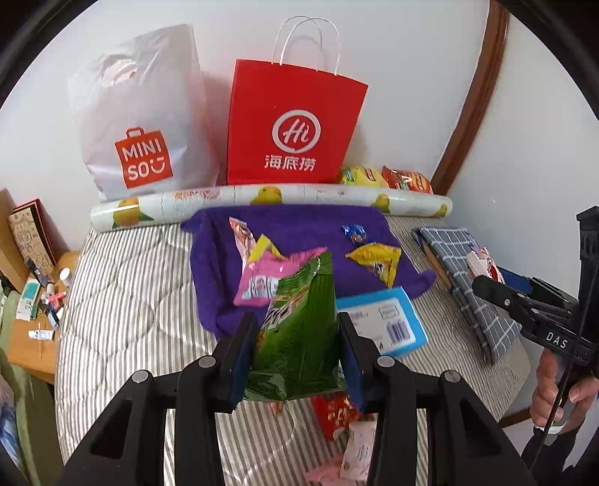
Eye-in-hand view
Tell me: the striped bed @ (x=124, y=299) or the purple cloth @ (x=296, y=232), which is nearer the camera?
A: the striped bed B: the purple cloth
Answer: A
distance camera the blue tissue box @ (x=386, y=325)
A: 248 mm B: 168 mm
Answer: A
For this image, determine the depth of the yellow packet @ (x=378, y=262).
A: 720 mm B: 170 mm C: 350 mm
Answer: C
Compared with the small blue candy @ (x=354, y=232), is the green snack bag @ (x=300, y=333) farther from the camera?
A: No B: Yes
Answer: A
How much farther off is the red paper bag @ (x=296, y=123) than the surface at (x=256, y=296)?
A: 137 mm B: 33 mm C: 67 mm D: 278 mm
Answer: C
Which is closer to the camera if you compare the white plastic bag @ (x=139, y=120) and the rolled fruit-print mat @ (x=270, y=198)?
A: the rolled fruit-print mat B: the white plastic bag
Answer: B
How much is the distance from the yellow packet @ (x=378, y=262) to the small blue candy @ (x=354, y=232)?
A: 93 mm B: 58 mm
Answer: A
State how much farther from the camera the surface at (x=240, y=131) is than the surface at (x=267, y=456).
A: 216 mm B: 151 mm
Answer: B
